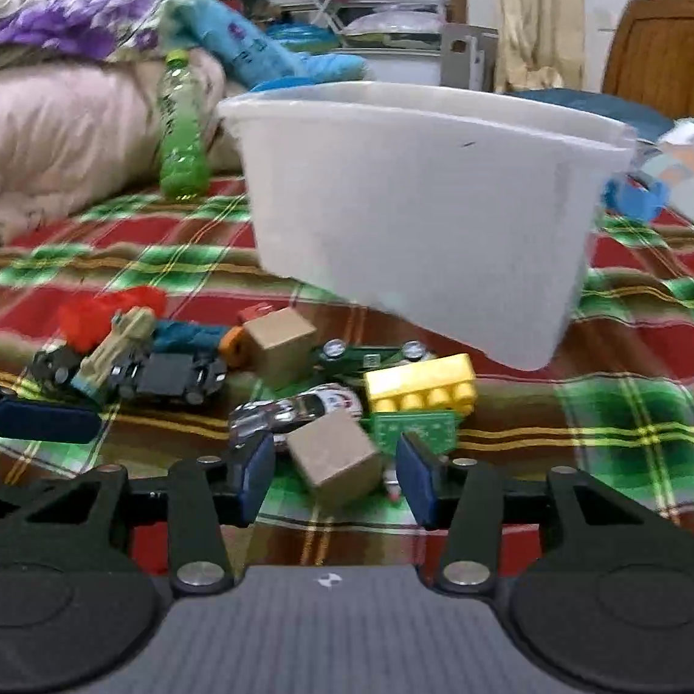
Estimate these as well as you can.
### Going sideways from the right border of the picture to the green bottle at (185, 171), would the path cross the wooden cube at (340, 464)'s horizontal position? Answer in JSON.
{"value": "yes"}

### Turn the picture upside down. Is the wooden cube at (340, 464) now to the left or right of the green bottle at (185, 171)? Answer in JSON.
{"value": "left"}

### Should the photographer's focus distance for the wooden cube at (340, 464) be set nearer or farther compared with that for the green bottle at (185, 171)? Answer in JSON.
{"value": "nearer"}

